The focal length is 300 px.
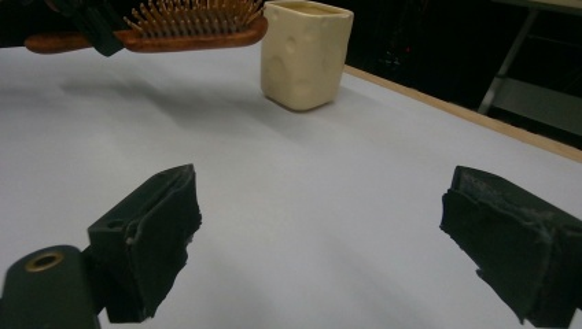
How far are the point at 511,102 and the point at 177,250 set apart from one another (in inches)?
70.48

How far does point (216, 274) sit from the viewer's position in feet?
0.585

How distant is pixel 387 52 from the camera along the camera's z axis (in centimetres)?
185.6

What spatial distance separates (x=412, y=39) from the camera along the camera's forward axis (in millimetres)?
1774

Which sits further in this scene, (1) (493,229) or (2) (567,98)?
(2) (567,98)

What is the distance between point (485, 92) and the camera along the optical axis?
149.9 centimetres

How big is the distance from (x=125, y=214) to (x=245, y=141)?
237mm

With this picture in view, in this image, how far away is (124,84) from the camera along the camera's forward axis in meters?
0.380

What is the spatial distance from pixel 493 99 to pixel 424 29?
0.540 metres

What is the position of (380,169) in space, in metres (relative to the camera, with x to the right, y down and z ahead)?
(0.086, 0.005, 0.284)

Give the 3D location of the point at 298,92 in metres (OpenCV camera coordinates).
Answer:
(0.009, -0.082, 0.343)

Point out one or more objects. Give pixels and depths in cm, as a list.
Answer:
- brush (185, 26): 26.9 cm
- cup (305, 54): 31.7 cm

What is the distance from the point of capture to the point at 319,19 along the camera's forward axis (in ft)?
0.980

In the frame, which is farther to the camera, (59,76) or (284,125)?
(59,76)

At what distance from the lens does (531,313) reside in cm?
6.5

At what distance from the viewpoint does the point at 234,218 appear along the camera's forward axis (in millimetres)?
216

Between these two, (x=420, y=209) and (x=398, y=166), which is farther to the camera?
(x=398, y=166)

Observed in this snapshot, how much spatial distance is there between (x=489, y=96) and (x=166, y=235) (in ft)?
5.799
